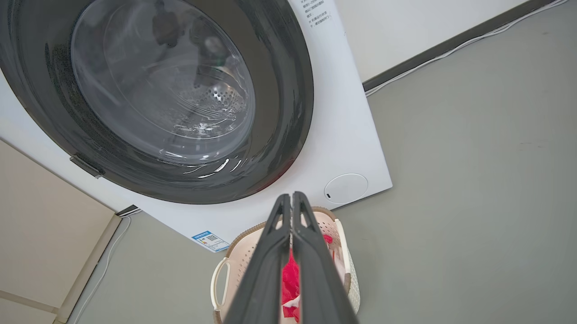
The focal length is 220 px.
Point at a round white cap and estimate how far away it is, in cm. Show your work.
Pixel: (345, 187)
Edges: (324, 195), (367, 181)
Span in pixels = √((367 − 324)² + (195 − 181)²) = 45 px
Physical span ≈ 11.9 cm
Distance = focal length × physical span ÷ span in pixels = 220 × 11.9 ÷ 45 = 58.2 cm
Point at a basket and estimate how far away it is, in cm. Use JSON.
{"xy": [238, 257], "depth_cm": 56.6}
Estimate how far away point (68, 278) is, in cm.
115.6
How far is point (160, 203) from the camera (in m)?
0.578
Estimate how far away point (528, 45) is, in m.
0.654
